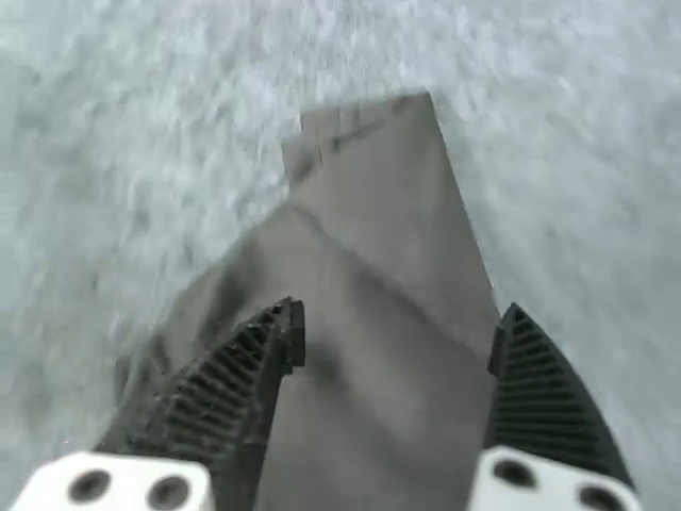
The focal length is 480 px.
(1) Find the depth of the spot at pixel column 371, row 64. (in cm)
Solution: 15.2 centimetres
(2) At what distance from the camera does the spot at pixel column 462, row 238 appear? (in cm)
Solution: 15.7 centimetres
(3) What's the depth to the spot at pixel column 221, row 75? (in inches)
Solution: 6.2 inches
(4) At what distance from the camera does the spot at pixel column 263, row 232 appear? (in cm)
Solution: 16.3 centimetres
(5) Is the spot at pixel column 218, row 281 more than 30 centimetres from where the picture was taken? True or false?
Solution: false
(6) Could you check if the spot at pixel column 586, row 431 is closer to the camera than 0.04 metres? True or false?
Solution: false
